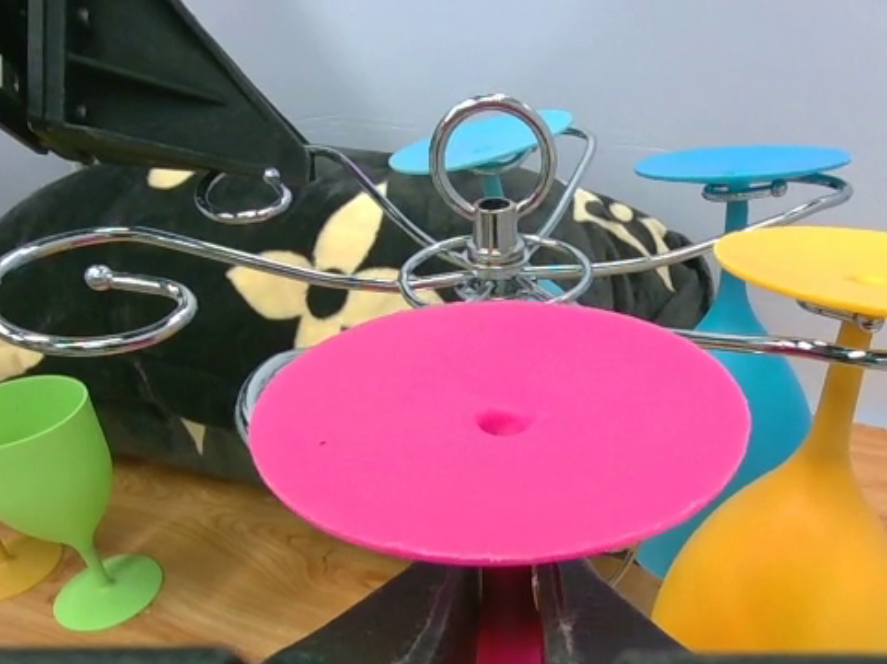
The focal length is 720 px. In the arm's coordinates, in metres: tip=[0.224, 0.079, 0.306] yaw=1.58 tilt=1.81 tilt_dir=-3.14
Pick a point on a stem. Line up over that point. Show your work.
Stem: pixel (830, 433)
Spot straight below the gripper: (510, 530)
Gap right in the picture ~ 0.084 m
Gap up in the picture ~ 0.046 m
Picture right, in the arm's axes = (cos(yaw), sin(yaw)) = (cos(1.58), sin(1.58)) = (-0.009, 1.000)
Picture up, in the arm's axes = (-sin(yaw), cos(yaw)) = (-1.000, -0.009)
Move = gap right * picture right + gap up * picture up = 0.084 * (-0.009, 1.000) + 0.046 * (-1.000, -0.009) = (-0.047, 0.084) m
Target = tip + move = (0.224, 0.079) + (-0.047, 0.084) = (0.177, 0.163) m
Length of the move = sqrt((-0.047)**2 + 0.084**2) = 0.096 m
Lined up to begin with (within 0.02 m)? 0.096 >= 0.02, so no
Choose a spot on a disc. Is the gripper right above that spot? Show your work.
Disc: pixel (479, 433)
Spot straight below the gripper: (510, 530)
Gap right in the picture ~ -0.002 m
Gap up in the picture ~ -0.022 m, ignoring height (the point only appears above the landing spot because of the viewpoint)
Picture right, in the arm's axes = (cos(yaw), sin(yaw)) = (cos(1.58), sin(1.58)) = (-0.009, 1.000)
Picture up, in the arm's axes = (-sin(yaw), cos(yaw)) = (-1.000, -0.009)
Move = gap right * picture right + gap up * picture up = -0.002 * (-0.009, 1.000) + (-0.022) * (-1.000, -0.009) = (0.022, -0.002) m
Target = tip + move = (0.224, 0.079) + (0.022, -0.002) = (0.246, 0.077) m
Length of the move = sqrt(0.022**2 + (-0.002)**2) = 0.022 m
Lined up (within 0.02 m)? 0.022 >= 0.02, so no
